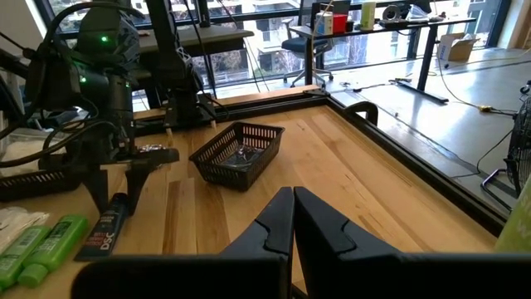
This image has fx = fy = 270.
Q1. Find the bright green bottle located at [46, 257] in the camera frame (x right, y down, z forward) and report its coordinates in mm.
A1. -270, 130, 320

